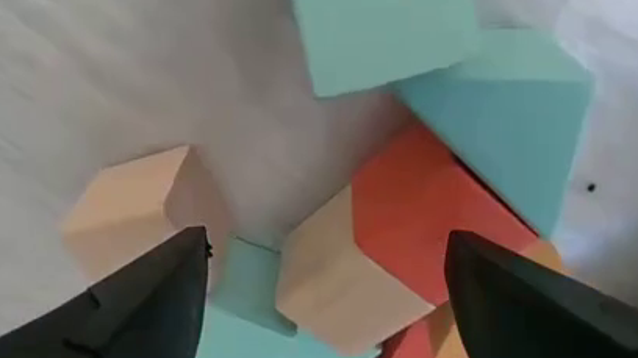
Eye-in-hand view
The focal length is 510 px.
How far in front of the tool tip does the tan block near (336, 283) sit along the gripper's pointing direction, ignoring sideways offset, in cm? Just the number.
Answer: 1.2
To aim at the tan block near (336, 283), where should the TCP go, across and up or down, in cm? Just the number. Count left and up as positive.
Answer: -0.3, -1.7
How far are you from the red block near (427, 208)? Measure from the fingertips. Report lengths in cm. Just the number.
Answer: 2.3
